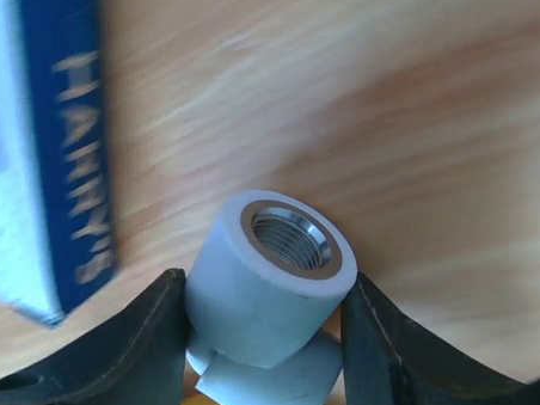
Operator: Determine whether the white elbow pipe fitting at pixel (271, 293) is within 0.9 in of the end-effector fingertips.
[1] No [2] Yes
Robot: [1] No
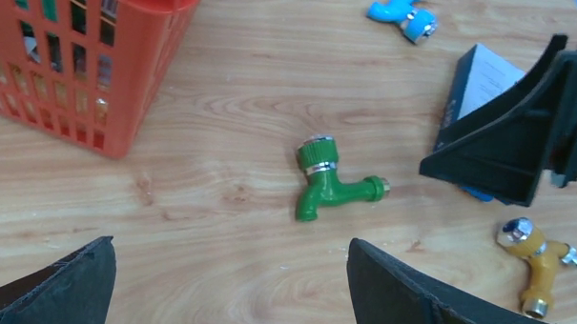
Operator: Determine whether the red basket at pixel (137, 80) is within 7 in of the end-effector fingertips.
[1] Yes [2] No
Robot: [1] Yes
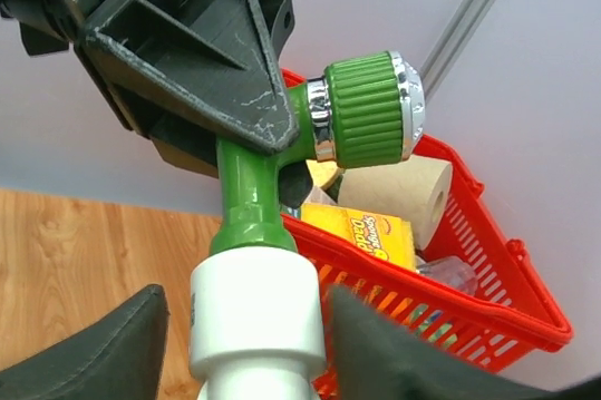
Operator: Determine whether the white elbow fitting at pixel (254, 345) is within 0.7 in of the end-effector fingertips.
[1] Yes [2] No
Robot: [2] No
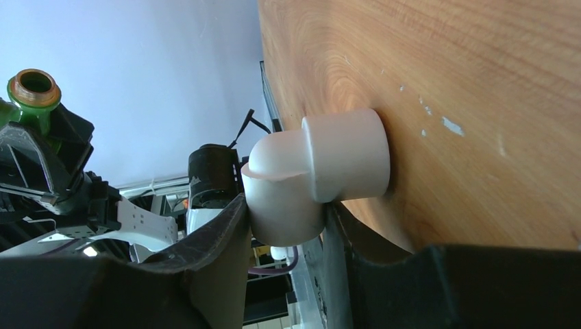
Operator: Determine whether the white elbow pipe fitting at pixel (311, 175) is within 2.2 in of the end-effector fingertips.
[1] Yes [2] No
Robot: [1] Yes
